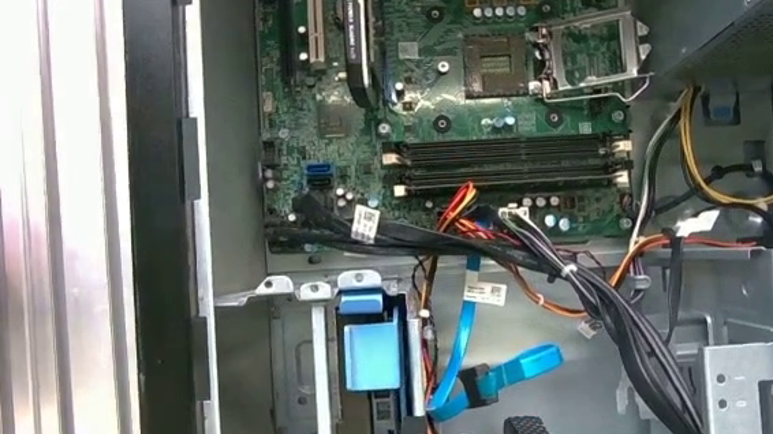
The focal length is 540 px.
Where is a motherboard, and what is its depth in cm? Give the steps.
Position in the image: (444, 40)
Edge pixels: (260, 70), (635, 70)
Apparent span = 635 - 260 = 375 px
Physical span ≈ 24.2 cm
Depth = focal length * physical span / apparent span = 540 * 24.2 / 375 = 34.8 cm
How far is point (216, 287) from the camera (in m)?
0.224
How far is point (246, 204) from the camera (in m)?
0.315
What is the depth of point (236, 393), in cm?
29.1
